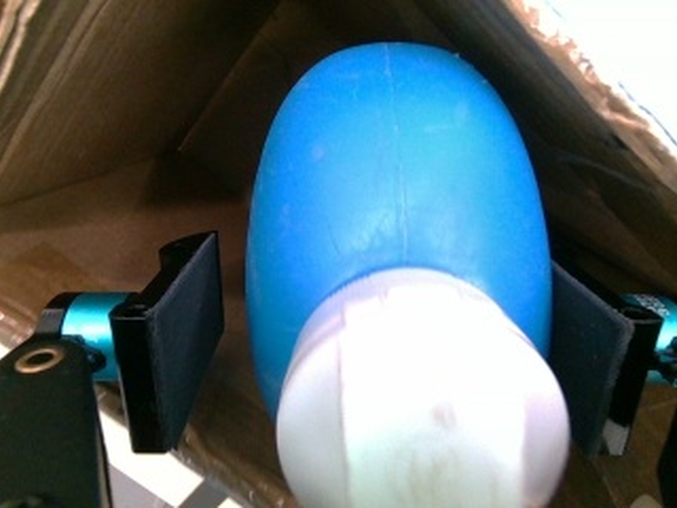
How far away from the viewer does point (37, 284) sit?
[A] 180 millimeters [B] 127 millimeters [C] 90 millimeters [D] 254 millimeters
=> [C] 90 millimeters
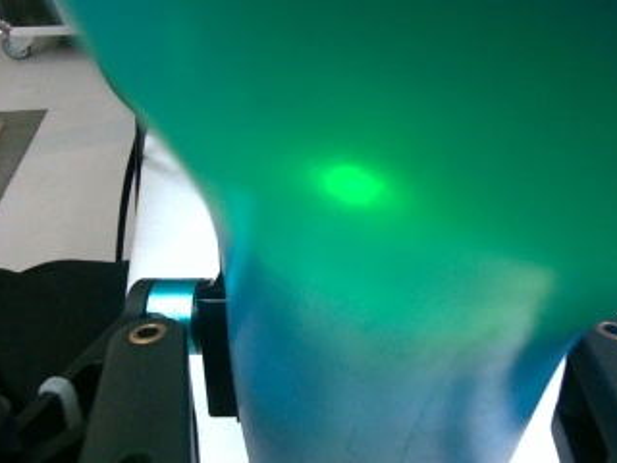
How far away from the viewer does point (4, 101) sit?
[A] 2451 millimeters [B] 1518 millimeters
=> [B] 1518 millimeters
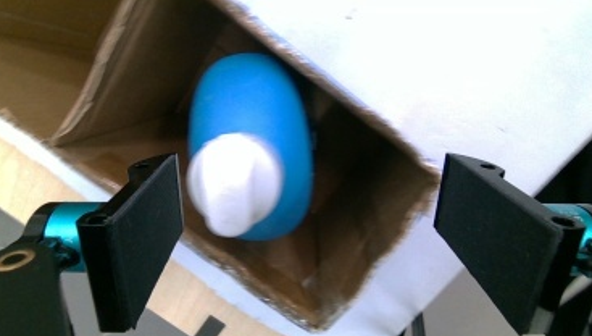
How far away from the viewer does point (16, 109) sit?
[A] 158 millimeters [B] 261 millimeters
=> [A] 158 millimeters
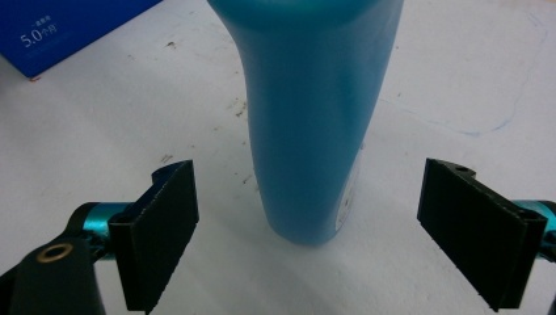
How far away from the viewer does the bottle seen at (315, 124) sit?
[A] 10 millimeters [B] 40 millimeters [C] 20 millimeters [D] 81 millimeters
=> [D] 81 millimeters
